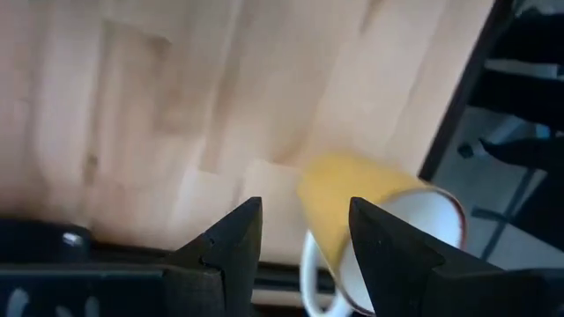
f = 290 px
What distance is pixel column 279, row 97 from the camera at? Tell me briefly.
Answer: The depth of pixel column 279, row 97 is 0.247 meters.
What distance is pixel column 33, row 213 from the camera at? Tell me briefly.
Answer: The depth of pixel column 33, row 213 is 0.225 meters.
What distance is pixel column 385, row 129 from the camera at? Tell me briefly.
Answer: The depth of pixel column 385, row 129 is 0.284 meters.
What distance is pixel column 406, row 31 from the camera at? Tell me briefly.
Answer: The depth of pixel column 406, row 31 is 0.258 meters.
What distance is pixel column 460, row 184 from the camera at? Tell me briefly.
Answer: The depth of pixel column 460, row 184 is 1.115 meters.
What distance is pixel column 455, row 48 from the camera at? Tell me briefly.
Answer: The depth of pixel column 455, row 48 is 0.276 meters.
